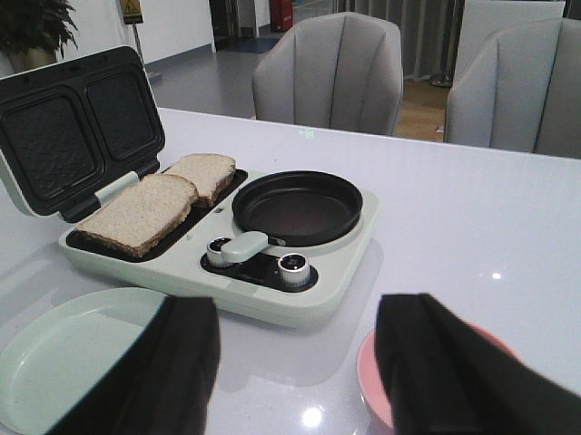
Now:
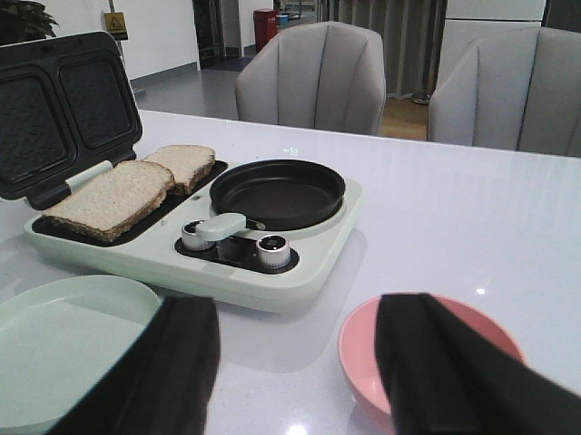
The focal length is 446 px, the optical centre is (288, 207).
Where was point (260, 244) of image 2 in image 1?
[281, 263]
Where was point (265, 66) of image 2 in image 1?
[281, 60]
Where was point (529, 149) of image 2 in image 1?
[547, 147]
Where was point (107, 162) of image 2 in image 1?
[133, 173]
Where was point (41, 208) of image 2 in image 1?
[73, 221]
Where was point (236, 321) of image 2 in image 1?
[258, 334]
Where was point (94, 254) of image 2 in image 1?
[125, 269]
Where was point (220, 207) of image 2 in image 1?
[241, 223]
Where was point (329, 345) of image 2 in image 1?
[347, 360]
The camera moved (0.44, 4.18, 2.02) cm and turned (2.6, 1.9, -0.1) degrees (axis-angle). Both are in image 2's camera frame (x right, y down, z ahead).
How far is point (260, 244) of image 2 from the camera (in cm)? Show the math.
Same point in image 1: (281, 263)
Lens distortion: small
Corrected for the turn = (281, 263) rotated by (-2.6, -1.9, 0.1) degrees = (266, 284)
Disparity in y = 284 - 244 = 40 px
Pixels from centre = 284 - 207 = 77 px
Depth = (focal length × move down - pixels from centre × move ahead) / disparity = (446 × 4.18 - 77 × 2.02) / 40 = (1864.28 - 155.54) / 40 = 1708.74 / 40 = 42.7 cm
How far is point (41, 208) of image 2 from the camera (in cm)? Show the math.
Same point in image 1: (73, 221)
Lens distortion: small
Corrected for the turn = (73, 221) rotated by (-2.6, -1.9, 0.1) degrees = (54, 241)
Disparity in y = 241 - 208 = 33 px
Pixels from centre = 241 - 207 = 34 px
Depth = (focal length × move down - pixels from centre × move ahead) / disparity = (446 × 4.18 - 34 × 2.02) / 33 = (1864.28 - 68.68) / 33 = 1795.6 / 33 = 54.4 cm
